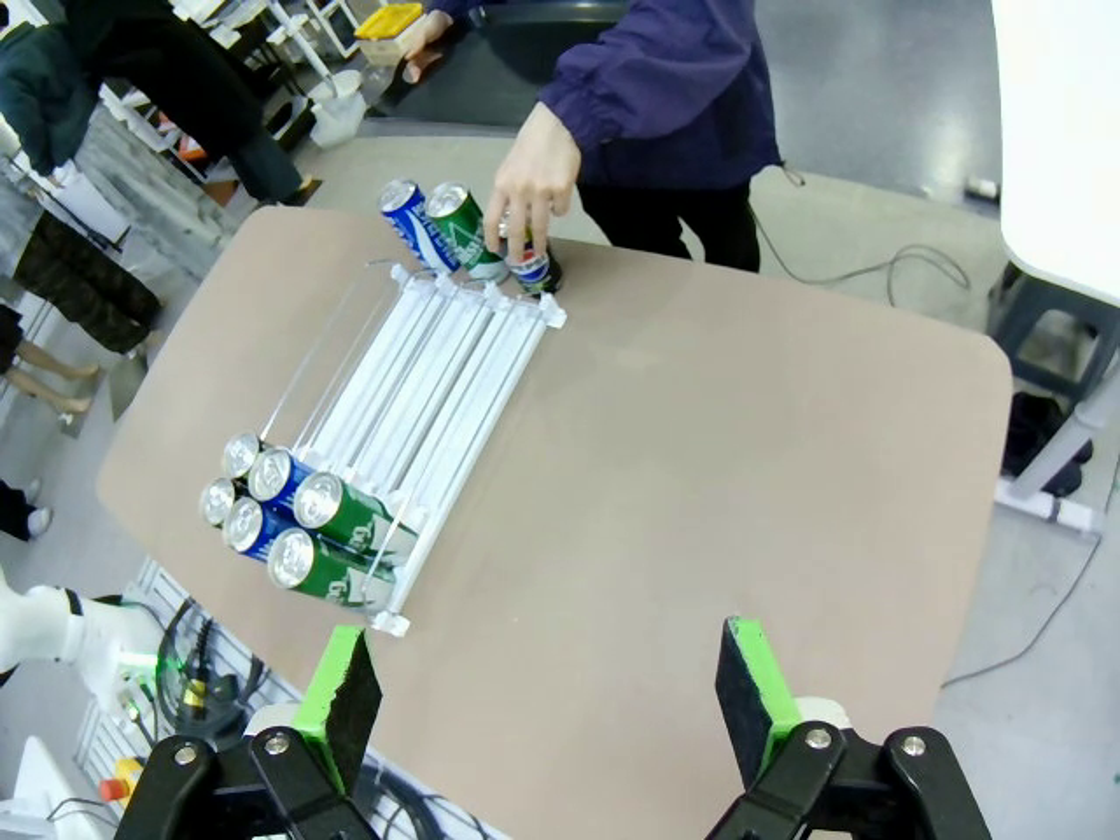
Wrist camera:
Using depth, how far is the blue can at (251, 529) from the green can at (333, 508) in inches?
Answer:
3.9 inches
For a two-finger grasp, how wide is the green can at (333, 508) in inches?
Answer:
1.9 inches
